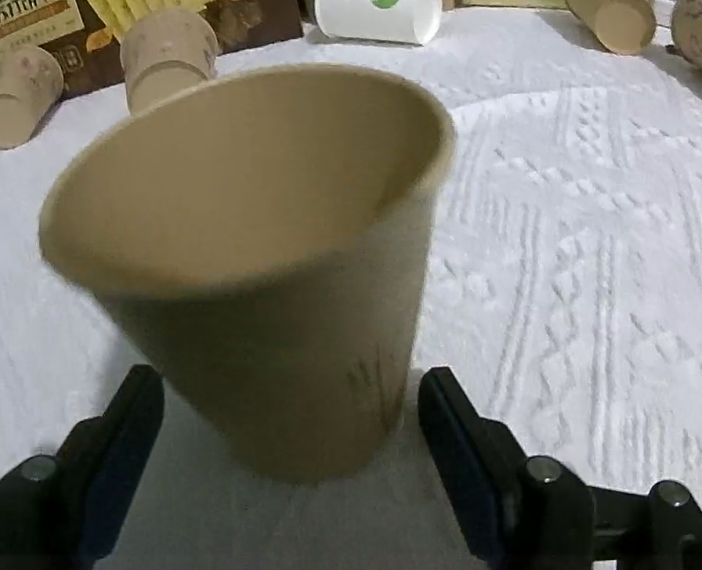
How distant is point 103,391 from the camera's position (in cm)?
17.3

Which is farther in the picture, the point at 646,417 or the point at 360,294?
the point at 646,417

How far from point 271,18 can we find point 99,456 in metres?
0.453

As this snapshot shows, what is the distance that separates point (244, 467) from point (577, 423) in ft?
0.328

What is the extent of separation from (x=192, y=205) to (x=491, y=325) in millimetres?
105

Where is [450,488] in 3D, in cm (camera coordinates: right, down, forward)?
(2.3, 4.5, 9.8)

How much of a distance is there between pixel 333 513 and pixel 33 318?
0.588 feet

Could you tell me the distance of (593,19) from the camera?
0.315 m

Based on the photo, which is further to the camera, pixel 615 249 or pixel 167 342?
pixel 615 249

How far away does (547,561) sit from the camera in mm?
60

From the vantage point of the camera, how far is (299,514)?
4.82 inches

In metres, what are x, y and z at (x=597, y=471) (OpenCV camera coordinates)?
(0.072, 0.054, 0.118)

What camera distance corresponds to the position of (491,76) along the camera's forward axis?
1.024 ft

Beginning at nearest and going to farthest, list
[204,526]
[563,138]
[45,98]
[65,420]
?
[204,526] < [65,420] < [563,138] < [45,98]

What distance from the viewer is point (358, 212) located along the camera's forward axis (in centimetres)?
11.8

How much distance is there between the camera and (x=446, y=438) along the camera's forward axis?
102 mm

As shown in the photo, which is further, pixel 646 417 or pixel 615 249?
pixel 615 249

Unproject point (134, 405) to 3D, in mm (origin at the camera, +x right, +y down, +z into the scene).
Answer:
(-48, 28, 97)

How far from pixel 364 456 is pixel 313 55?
1.179ft

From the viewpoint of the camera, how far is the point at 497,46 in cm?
35.8

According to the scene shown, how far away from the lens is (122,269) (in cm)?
9.4

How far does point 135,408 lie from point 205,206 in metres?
0.052

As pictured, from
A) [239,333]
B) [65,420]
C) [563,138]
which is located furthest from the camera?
[563,138]
